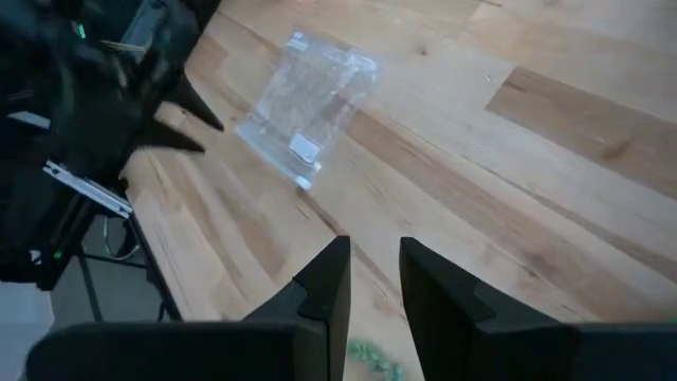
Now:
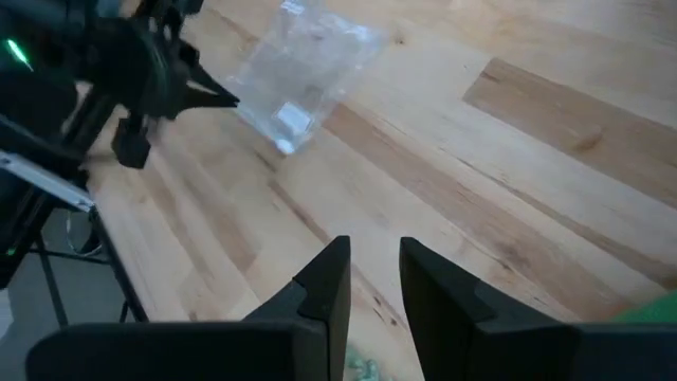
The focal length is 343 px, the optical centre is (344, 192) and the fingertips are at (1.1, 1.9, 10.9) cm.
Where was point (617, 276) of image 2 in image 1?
[648, 285]
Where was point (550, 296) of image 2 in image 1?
[579, 304]
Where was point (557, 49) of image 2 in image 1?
[584, 57]
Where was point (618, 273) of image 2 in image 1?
[650, 282]
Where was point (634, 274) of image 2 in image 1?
[667, 283]
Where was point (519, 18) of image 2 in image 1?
[543, 27]
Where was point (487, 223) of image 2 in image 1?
[513, 231]
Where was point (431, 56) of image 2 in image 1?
[453, 66]
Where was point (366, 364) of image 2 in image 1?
[393, 367]
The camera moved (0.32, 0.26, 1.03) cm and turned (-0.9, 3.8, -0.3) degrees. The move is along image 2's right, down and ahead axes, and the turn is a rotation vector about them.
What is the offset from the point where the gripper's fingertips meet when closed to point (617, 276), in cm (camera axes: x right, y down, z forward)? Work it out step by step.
Same point in image 1: (648, 285)
Lens distortion: small
Without the rotation = (648, 285) rotated by (0.9, -3.8, 0.3) degrees = (608, 276)
Shift in x = 608 - 617 = -9 px, too small to triangulate
Depth ~ 21.0 cm
Right of the camera ~ 16.9 cm
Down from the camera ~ 5.2 cm
Offset = (right, down, depth) - fingertips = (16.9, 5.2, 21.0) - (1.1, 1.9, 10.9) = (15.8, 3.3, 10.1) cm
Between the fingers? no
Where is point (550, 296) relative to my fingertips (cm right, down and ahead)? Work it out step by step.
Same point in image 1: (579, 304)
Lens distortion: small
Without the rotation = (579, 304) rotated by (0.9, -3.8, 0.3) degrees = (545, 295)
Shift in x = 545 - 550 = -5 px, too small to triangulate
Depth ~ 22.4 cm
Right of the camera ~ 13.6 cm
Down from the camera ~ 6.9 cm
Offset = (right, down, depth) - fingertips = (13.6, 6.9, 22.4) - (1.1, 1.9, 10.9) = (12.5, 5.0, 11.5) cm
Between the fingers? no
